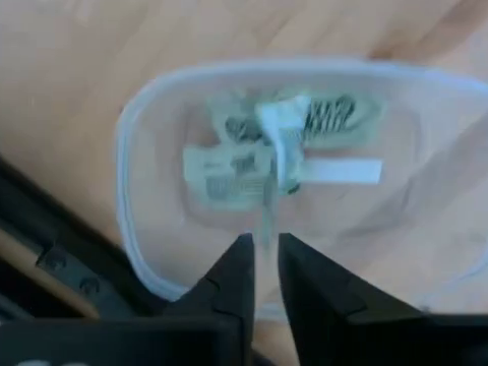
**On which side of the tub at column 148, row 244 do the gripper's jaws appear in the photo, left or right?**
right

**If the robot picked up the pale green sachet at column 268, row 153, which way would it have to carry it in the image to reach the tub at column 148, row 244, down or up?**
down

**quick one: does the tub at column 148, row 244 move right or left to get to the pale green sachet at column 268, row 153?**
right

